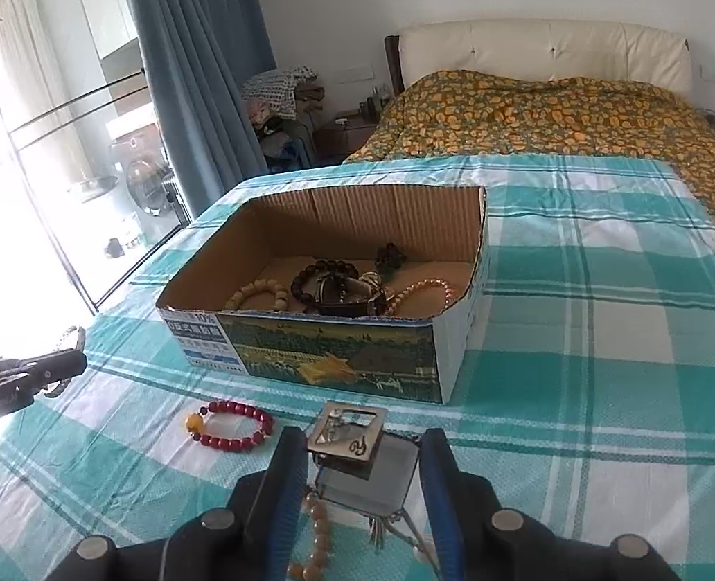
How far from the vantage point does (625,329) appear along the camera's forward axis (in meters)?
0.326

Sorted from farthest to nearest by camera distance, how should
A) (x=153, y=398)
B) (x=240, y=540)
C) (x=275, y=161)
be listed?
(x=275, y=161), (x=153, y=398), (x=240, y=540)

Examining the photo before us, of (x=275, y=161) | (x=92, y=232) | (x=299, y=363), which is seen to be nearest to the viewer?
(x=299, y=363)

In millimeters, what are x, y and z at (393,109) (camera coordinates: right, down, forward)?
(189, -962, 2104)

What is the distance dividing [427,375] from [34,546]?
390 millimetres

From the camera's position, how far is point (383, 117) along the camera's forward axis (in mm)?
2153

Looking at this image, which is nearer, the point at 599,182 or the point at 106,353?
the point at 106,353

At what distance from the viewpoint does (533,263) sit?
43.5 centimetres

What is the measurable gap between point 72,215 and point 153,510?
3.108 m

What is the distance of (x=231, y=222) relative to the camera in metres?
0.488

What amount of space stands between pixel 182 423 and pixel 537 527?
1.163 ft

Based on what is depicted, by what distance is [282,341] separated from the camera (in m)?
0.331

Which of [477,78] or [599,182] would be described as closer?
[599,182]

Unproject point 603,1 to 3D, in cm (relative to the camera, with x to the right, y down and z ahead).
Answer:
(132.3, -162.3, 164.2)

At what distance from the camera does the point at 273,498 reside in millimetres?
81

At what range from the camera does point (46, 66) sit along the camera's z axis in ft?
7.214

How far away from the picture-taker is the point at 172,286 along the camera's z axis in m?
0.411

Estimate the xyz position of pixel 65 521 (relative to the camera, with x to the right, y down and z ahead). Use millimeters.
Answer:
(-268, 202, 276)

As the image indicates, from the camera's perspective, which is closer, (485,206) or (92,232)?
(485,206)

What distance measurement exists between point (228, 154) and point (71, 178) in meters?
1.681

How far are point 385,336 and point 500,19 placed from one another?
232.5cm

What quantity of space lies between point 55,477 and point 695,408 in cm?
58.1

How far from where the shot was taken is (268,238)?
538 mm
